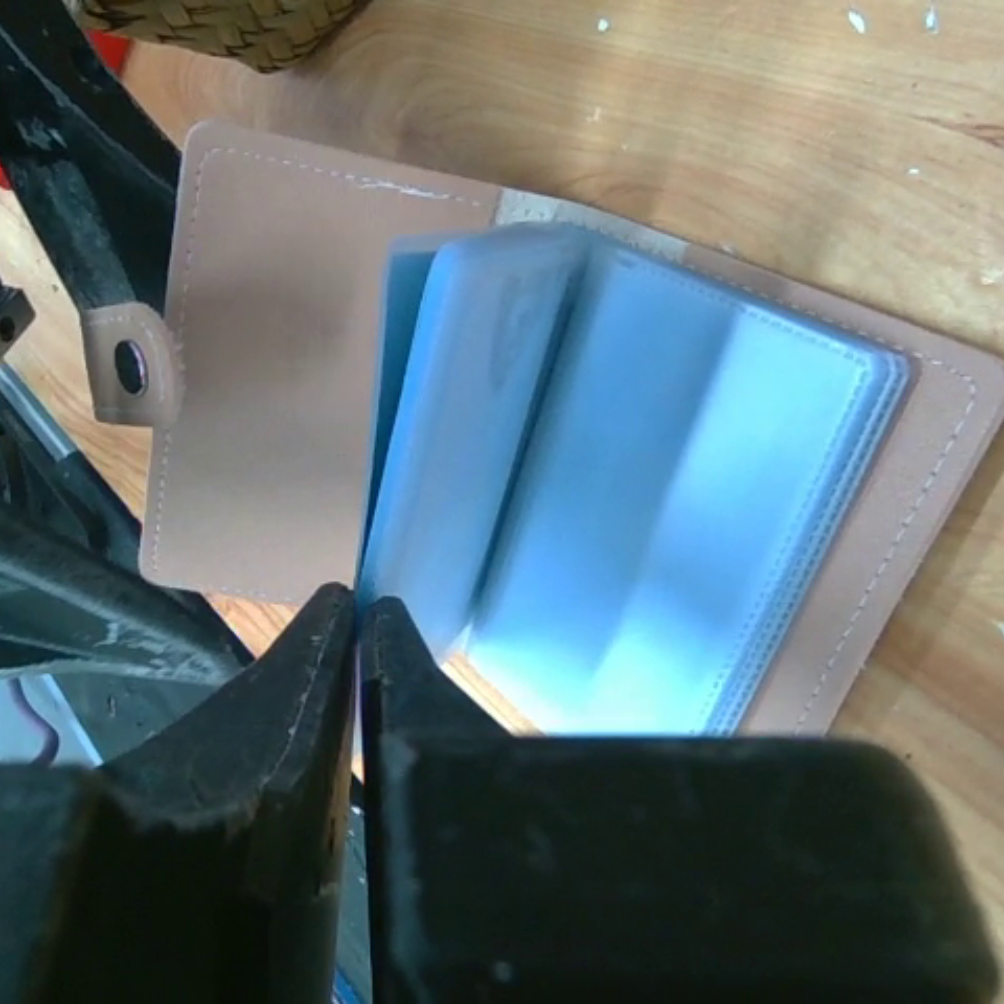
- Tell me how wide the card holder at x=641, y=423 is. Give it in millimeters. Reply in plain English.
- The estimated width of the card holder at x=641, y=423 is 73 millimeters.
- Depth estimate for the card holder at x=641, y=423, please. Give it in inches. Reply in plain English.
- Relative to the camera, the card holder at x=641, y=423 sits at a depth of 6.2 inches.
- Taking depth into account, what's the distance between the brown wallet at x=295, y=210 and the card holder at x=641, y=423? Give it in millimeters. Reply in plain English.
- Measured in 3D, the distance from the brown wallet at x=295, y=210 to the card holder at x=641, y=423 is 74 millimeters.
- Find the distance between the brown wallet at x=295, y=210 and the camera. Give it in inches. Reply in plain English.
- In this image, the depth of the brown wallet at x=295, y=210 is roughly 6.5 inches.
